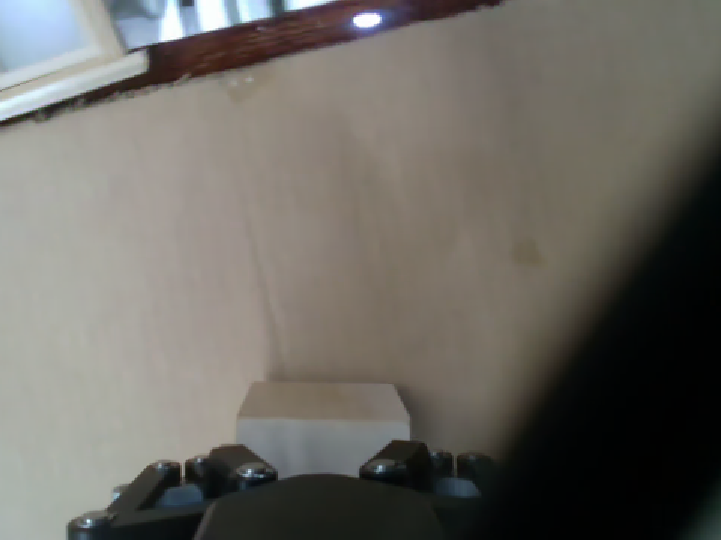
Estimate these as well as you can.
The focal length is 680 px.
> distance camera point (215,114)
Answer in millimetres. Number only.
290
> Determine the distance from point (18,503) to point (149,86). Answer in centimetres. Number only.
19.1
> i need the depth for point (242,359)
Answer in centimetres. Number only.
29.3
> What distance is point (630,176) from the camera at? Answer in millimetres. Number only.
292
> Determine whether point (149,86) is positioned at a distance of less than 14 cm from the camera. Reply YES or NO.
NO
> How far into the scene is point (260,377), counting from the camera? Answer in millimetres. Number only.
293
